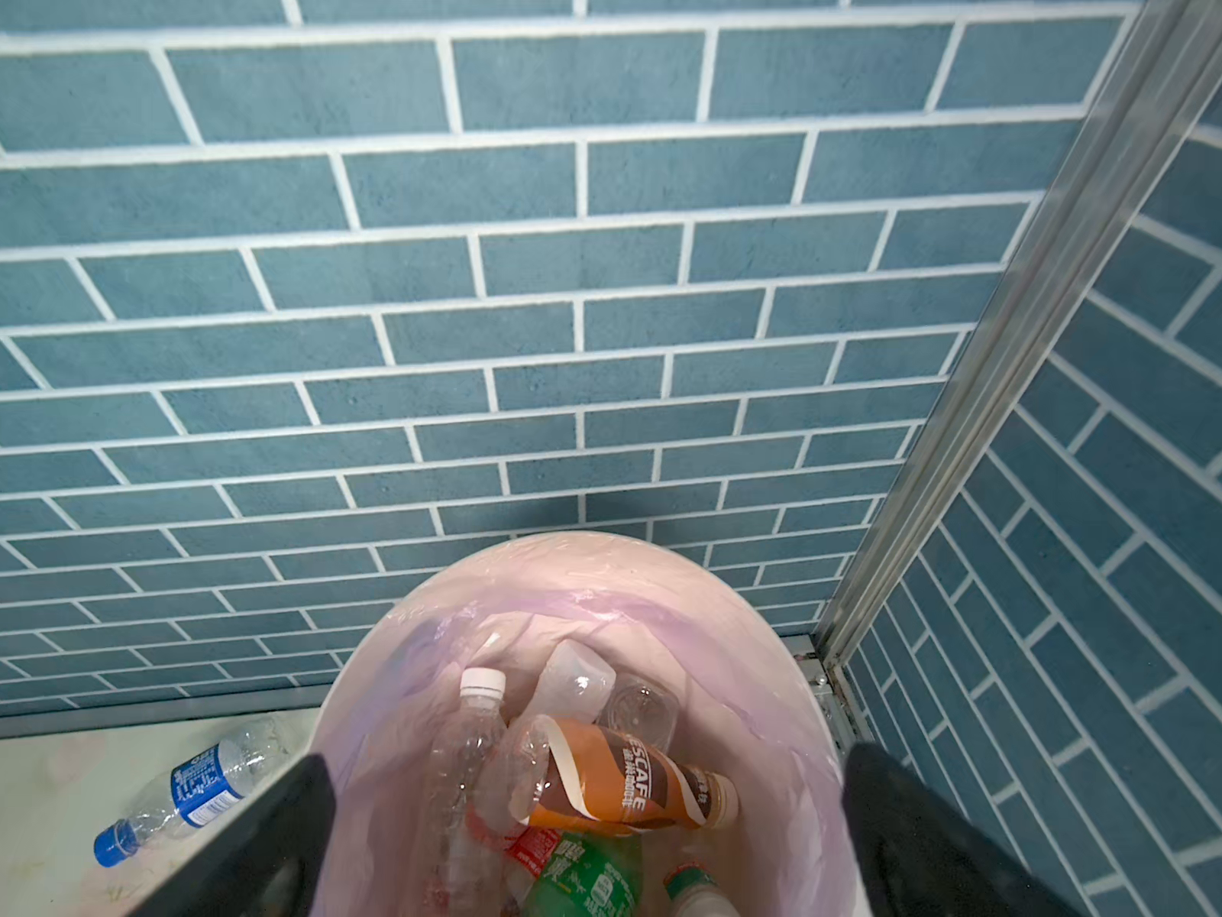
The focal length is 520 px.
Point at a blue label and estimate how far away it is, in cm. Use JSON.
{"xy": [205, 794], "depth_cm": 47.2}
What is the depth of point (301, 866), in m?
0.083
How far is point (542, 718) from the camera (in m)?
0.329
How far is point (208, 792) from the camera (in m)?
0.474
